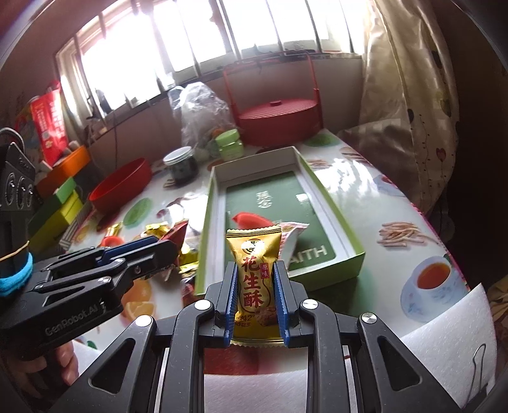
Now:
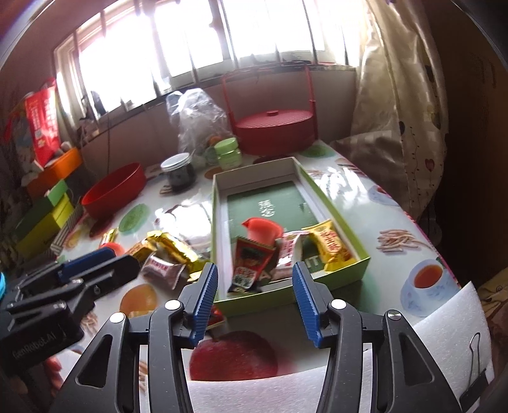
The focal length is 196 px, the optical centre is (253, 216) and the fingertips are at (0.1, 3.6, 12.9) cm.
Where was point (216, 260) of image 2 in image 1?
[206, 252]
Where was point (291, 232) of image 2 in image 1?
[288, 223]
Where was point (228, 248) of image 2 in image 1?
[221, 241]
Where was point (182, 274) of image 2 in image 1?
[175, 266]
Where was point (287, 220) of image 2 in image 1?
[284, 211]
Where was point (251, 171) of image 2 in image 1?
[250, 162]
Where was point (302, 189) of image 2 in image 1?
[302, 179]
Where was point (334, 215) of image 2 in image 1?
[331, 207]
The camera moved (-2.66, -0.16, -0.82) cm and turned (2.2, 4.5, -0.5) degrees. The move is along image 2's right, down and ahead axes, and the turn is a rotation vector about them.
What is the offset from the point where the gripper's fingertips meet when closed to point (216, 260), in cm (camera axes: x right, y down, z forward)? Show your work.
In image 1: (206, 252)
Lens distortion: small
Without the rotation = (206, 252) rotated by (-2.2, -4.5, 0.5) degrees = (189, 260)
Parallax in x = 189 − 216 = -27 px
Pixels from centre = 189 − 253 = -64 px
Depth = (focal length × move right − pixels from centre × move ahead) ÷ parallax = (196 × (-2.66) − (-64) × (-0.82)) ÷ (-27) = (-521.36 − 52.48) ÷ (-27) = -573.84 ÷ (-27) = 21.3 cm
Right of the camera ≈ -4.2 cm
Down from the camera ≈ 4.9 cm
Offset = (right, down, depth) − fingertips = (-4.2, 4.9, 21.3) − (0.1, 3.6, 12.9) = (-4.3, 1.3, 8.4) cm
Between the fingers? no
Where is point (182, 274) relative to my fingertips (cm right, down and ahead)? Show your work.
In image 1: (175, 266)
Lens distortion: small
Without the rotation = (175, 266) rotated by (-2.2, -4.5, 0.5) degrees = (155, 275)
Parallax in x = 155 − 182 = -27 px
Pixels from centre = 155 − 253 = -98 px
Depth = (focal length × move right − pixels from centre × move ahead) ÷ parallax = (196 × (-2.66) − (-98) × (-0.82)) ÷ (-27) = (-521.36 − 80.36) ÷ (-27) = -601.72 ÷ (-27) = 22.3 cm
Right of the camera ≈ -8.8 cm
Down from the camera ≈ 7.2 cm
Offset = (right, down, depth) − fingertips = (-8.8, 7.2, 22.3) − (0.1, 3.6, 12.9) = (-8.9, 3.6, 9.4) cm
Between the fingers? no
